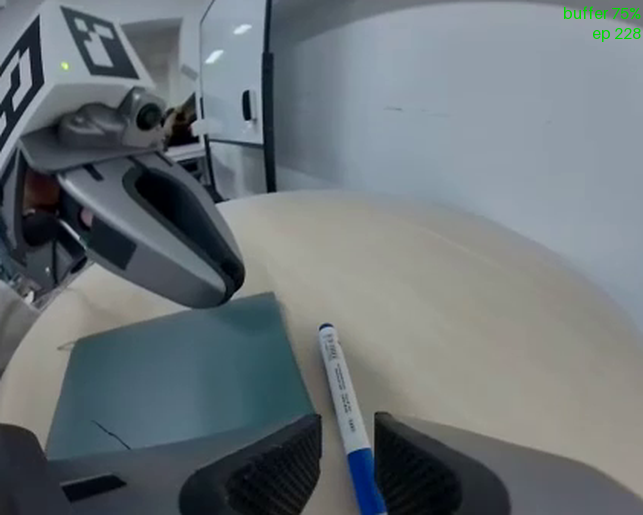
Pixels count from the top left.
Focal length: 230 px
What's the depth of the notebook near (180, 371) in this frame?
Around 15.9 cm.
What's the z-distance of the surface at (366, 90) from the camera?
About 80.8 cm from the camera.
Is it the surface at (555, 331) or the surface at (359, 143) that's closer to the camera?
Looks like the surface at (555, 331).
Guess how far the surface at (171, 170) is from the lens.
Maybe 14.4 cm.
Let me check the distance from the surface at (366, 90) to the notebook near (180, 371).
Best guess: 101.8 cm.
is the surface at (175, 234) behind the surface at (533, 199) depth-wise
No.
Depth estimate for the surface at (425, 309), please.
Roughly 24.2 cm.
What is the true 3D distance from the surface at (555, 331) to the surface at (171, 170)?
Roughly 44.4 cm in a straight line.
